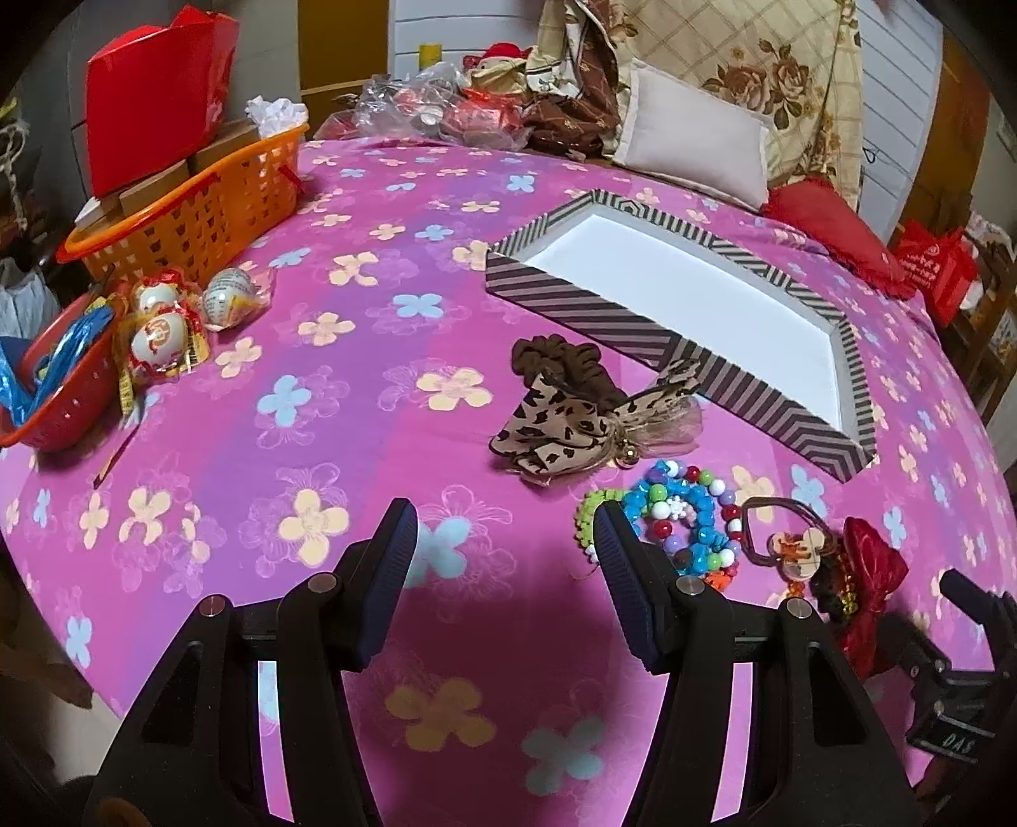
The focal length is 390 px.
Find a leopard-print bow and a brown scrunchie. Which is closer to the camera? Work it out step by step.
Leopard-print bow: pixel (556, 434), depth ≈ 17.4 cm
Brown scrunchie: pixel (573, 366), depth ≈ 22.7 cm
Comparison: 17.4 < 22.7
Closer to the camera: leopard-print bow
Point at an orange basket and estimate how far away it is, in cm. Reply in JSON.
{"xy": [199, 225], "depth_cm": 25.6}
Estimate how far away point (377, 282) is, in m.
0.30
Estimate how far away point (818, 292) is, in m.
0.40
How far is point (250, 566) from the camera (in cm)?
15.6
